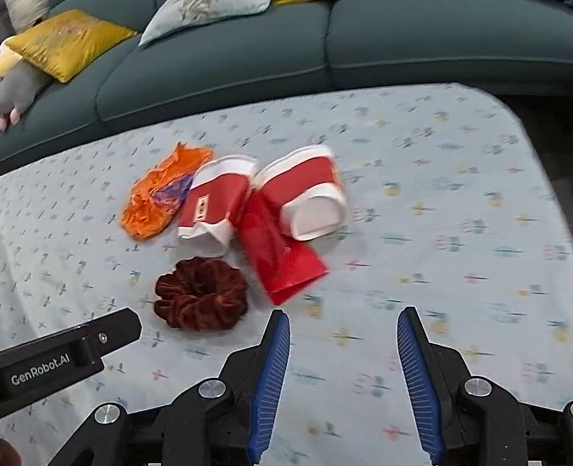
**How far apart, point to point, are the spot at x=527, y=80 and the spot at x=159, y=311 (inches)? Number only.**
36.5

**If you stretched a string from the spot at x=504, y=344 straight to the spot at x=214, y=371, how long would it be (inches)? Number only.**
8.7

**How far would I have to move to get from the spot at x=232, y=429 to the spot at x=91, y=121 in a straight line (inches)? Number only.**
44.9

